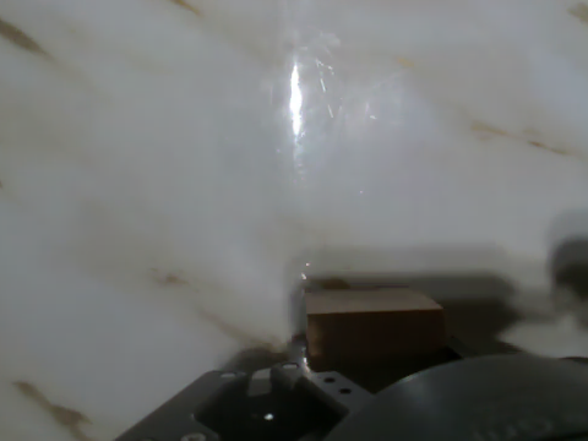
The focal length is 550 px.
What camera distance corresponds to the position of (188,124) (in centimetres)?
24.6

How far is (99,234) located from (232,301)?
0.07 m

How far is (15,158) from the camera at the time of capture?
0.821ft

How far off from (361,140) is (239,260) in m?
0.08

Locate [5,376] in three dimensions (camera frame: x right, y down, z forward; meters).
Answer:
(-0.134, 0.072, 0.255)

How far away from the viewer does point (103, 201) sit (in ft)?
0.82

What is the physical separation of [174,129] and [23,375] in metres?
0.13

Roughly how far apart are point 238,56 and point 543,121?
0.13 metres

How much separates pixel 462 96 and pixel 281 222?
9.5 centimetres

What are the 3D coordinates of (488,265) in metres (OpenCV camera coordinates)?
(0.084, 0.019, 0.244)

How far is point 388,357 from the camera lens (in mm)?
182

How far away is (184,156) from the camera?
0.810 feet

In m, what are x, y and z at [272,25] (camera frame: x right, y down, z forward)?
(-0.009, -0.085, 0.242)

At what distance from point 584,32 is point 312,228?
0.14 metres

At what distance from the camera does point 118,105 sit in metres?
0.25

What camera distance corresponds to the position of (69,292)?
0.827 feet

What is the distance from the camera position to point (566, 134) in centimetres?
24.0

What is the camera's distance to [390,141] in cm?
24.3
